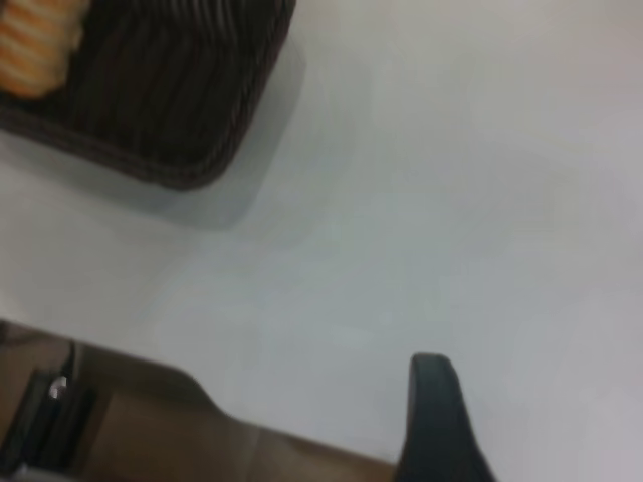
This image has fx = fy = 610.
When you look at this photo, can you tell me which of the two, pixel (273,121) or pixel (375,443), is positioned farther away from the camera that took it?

pixel (273,121)

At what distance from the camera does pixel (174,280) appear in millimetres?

517 millimetres

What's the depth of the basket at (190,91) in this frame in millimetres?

548 millimetres

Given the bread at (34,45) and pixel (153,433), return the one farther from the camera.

pixel (153,433)

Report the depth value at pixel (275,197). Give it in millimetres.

536 millimetres

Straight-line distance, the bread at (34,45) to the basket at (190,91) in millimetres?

129 millimetres

